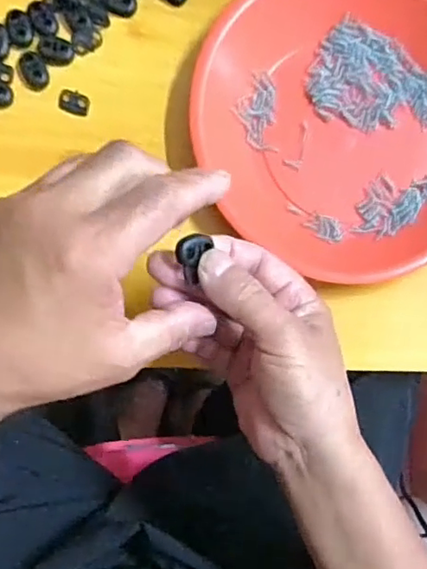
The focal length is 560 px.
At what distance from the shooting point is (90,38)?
0.426m

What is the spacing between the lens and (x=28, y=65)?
1.389ft

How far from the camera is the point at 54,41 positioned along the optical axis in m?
0.426

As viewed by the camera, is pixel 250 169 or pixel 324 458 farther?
pixel 250 169

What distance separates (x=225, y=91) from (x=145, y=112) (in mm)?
55

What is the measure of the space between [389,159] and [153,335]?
22.1cm

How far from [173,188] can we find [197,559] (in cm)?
29.5

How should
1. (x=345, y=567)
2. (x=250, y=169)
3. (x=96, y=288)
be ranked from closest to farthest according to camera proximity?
(x=96, y=288) < (x=345, y=567) < (x=250, y=169)

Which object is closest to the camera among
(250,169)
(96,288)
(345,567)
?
(96,288)

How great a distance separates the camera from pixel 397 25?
0.413 metres

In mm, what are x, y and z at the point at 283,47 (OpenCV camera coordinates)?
(50, -148, 418)

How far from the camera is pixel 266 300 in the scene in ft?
0.960

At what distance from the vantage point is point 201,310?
0.308 meters

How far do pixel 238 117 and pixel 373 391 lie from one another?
211mm

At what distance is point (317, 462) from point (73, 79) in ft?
0.956

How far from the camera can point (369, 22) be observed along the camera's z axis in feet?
1.369

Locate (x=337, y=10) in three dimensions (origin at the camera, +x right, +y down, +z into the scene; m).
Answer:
(0.085, -0.171, 0.418)

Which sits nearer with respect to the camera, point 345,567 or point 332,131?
point 345,567

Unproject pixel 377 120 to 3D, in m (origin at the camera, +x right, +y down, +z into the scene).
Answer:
(0.113, -0.106, 0.409)

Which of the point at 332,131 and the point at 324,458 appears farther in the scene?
the point at 332,131

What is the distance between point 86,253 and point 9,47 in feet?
0.746

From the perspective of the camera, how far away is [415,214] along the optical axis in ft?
1.288

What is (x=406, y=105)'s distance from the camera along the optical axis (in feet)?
1.341
